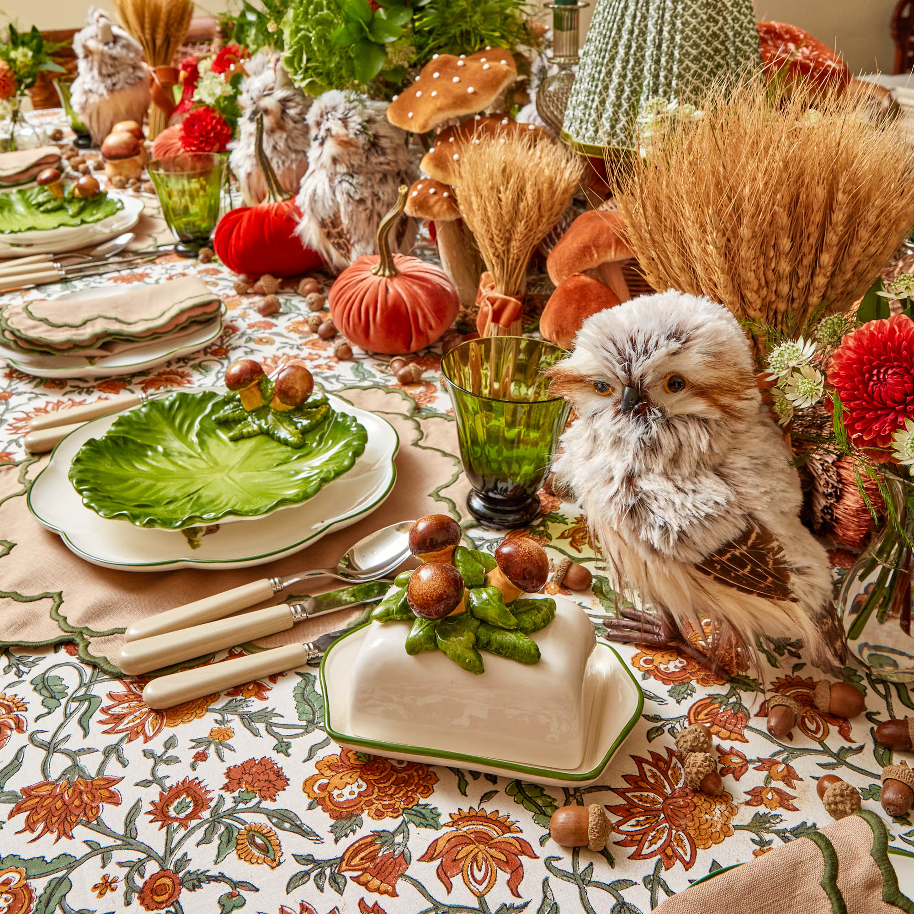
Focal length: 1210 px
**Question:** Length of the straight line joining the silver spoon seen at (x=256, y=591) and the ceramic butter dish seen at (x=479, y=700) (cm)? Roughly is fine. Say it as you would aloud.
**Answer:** nineteen centimetres

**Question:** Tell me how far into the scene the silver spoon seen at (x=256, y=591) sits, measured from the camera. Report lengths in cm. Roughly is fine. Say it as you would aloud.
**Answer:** seventy-nine centimetres

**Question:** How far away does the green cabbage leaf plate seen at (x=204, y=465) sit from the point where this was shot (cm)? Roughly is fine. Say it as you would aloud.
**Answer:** ninety centimetres

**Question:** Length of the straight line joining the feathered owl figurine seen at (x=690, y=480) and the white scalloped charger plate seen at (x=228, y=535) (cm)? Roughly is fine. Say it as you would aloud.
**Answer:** thirty-three centimetres

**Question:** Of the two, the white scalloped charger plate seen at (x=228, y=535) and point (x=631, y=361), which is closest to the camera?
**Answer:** point (x=631, y=361)

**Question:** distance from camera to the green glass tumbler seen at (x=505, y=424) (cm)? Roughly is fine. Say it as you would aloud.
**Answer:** eighty-three centimetres

